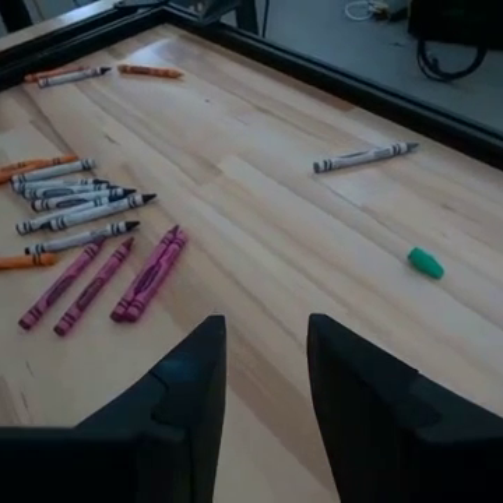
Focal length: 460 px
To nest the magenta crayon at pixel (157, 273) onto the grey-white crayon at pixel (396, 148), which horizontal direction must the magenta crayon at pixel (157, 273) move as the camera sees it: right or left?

right

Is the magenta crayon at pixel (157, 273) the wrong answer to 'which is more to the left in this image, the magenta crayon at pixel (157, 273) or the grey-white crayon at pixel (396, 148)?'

no

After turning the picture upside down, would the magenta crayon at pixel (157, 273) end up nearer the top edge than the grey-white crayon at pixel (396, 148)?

yes

